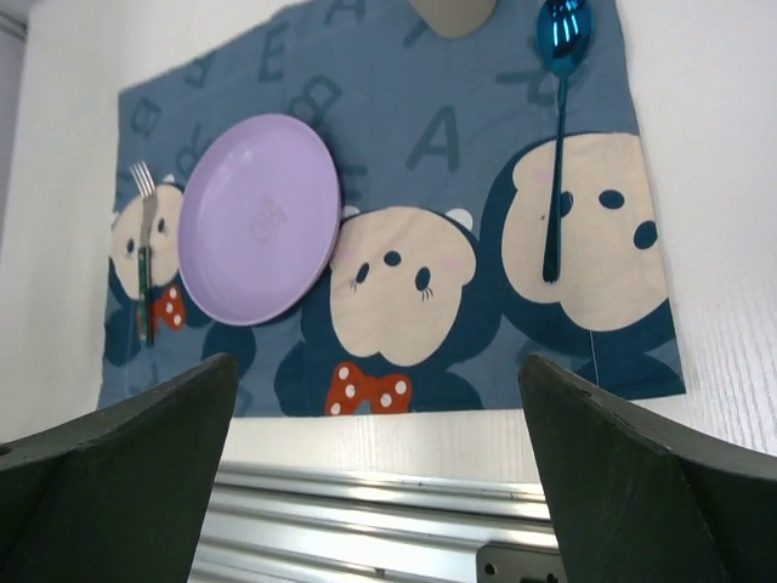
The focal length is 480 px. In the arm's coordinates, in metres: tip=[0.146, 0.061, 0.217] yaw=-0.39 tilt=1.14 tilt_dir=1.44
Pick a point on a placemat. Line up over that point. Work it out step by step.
Placemat: pixel (427, 309)
Where the gripper would land: (523, 378)
Gap right in the picture ≈ -0.070 m
Gap up in the picture ≈ 0.054 m
Picture right, in the arm's axes = (cos(yaw), sin(yaw)) = (cos(-0.39), sin(-0.39)) = (0.925, -0.380)
Picture up, in the arm's axes = (-sin(yaw), cos(yaw)) = (0.380, 0.925)
Move = gap right * picture right + gap up * picture up = -0.070 * (0.925, -0.380) + 0.054 * (0.380, 0.925) = (-0.044, 0.077) m
New position = tip + move = (0.146, 0.061) + (-0.044, 0.077) = (0.102, 0.138) m
Distance to move = sqrt((-0.044)^2 + 0.077^2) = 0.089 m
Lined up before the move (within 0.02 m)? 0.089 >= 0.02, so no
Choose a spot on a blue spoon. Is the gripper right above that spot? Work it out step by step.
Blue spoon: pixel (565, 21)
Where the gripper would land: (523, 378)
Gap right in the picture ≈ 0.050 m
Gap up in the picture ≈ 0.240 m
Picture right, in the arm's axes = (cos(yaw), sin(yaw)) = (cos(-0.39), sin(-0.39)) = (0.925, -0.380)
Picture up, in the arm's axes = (-sin(yaw), cos(yaw)) = (0.380, 0.925)
Move = gap right * picture right + gap up * picture up = 0.050 * (0.925, -0.380) + 0.240 * (0.380, 0.925) = (0.137, 0.203) m
New position = tip + move = (0.146, 0.061) + (0.137, 0.203) = (0.283, 0.264) m
Distance to move = sqrt(0.137^2 + 0.203^2) = 0.245 m
Lined up (within 0.02 m)? 0.245 >= 0.02, so no
